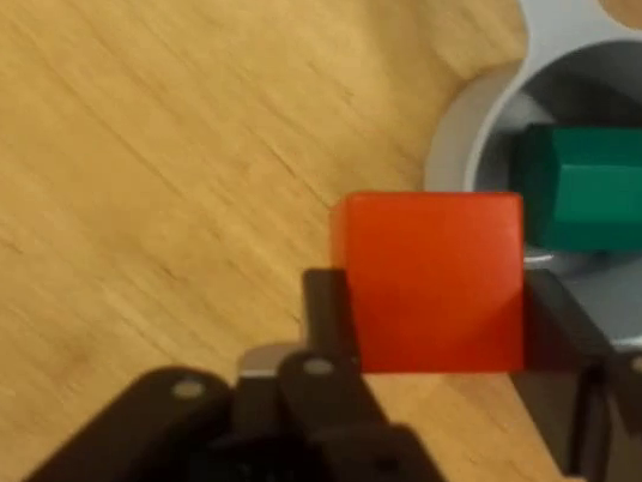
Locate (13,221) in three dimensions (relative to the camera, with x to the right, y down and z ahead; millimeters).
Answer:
(-95, -6, 267)

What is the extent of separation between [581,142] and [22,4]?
0.168 meters

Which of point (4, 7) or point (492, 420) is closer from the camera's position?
point (4, 7)

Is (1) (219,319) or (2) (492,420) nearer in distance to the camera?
(1) (219,319)

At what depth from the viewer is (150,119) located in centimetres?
26.9

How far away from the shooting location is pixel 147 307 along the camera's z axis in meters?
0.280

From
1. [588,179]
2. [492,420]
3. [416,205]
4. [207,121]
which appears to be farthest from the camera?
[492,420]

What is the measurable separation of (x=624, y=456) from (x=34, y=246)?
20.5 cm

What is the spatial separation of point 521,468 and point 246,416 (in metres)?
0.217

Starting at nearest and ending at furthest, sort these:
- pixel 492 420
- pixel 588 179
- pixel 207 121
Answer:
1. pixel 588 179
2. pixel 207 121
3. pixel 492 420

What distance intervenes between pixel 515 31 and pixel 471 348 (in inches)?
6.09

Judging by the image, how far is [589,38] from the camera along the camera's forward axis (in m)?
0.228

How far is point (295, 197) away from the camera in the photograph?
0.282 m

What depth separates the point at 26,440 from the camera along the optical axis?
0.923 feet

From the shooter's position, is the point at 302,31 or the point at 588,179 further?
the point at 302,31

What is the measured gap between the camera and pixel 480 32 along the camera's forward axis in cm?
28.3

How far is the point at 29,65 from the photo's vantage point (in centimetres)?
25.9

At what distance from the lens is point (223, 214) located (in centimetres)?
27.9

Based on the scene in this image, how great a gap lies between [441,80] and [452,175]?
0.162 feet

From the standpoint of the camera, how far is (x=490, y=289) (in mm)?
162

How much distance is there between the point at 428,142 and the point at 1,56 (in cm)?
13.6

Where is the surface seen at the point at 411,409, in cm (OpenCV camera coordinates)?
(3.1, 5.8, 30.4)

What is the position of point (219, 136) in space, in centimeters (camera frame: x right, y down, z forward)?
(-3.2, -3.3, 27.4)
